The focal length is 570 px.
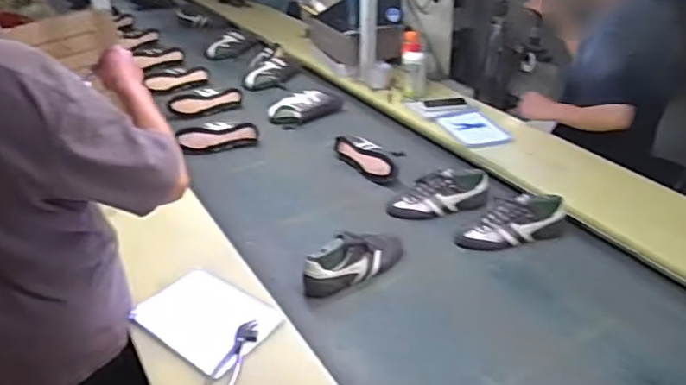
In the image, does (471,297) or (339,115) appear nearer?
(471,297)

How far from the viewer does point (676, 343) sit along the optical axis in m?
1.113

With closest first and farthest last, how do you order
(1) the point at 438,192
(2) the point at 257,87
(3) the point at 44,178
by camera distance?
(3) the point at 44,178
(1) the point at 438,192
(2) the point at 257,87

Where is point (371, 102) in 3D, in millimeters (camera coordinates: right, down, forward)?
(108, -349, 2208)

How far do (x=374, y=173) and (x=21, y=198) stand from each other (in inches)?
41.47

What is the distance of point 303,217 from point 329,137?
0.503 m

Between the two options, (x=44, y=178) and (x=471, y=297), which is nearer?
(x=44, y=178)

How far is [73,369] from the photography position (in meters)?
1.074

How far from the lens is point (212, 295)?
1220mm

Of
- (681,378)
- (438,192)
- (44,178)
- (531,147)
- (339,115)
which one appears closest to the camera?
(44,178)

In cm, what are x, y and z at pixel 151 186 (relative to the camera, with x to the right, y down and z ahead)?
(-30.0, -1.0, 89.7)

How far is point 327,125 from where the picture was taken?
2.129m

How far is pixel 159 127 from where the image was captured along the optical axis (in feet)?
3.330

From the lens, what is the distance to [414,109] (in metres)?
2.092

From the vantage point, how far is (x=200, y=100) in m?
2.225

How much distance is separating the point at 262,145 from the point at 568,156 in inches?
39.28

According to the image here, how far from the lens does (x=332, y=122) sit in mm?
2145

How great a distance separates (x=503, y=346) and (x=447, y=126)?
3.328ft

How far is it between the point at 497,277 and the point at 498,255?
3.19 inches

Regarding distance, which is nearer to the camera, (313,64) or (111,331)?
(111,331)

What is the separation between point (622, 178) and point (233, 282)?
1046 millimetres

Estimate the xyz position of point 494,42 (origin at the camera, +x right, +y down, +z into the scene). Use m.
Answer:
(0.670, -0.662, 2.525)

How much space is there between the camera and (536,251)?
141.9cm
